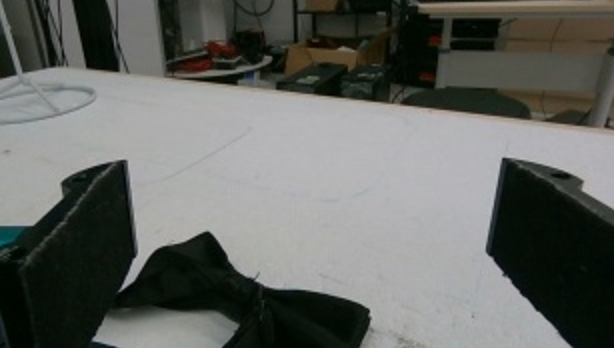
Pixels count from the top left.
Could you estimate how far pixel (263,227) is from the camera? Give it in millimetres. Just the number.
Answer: 242
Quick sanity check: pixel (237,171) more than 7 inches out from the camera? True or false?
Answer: True
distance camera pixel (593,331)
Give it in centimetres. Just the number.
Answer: 7.8
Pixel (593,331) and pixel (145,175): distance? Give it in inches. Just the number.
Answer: 11.0
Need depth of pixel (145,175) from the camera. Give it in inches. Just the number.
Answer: 11.9
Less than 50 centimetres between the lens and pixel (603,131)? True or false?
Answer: True
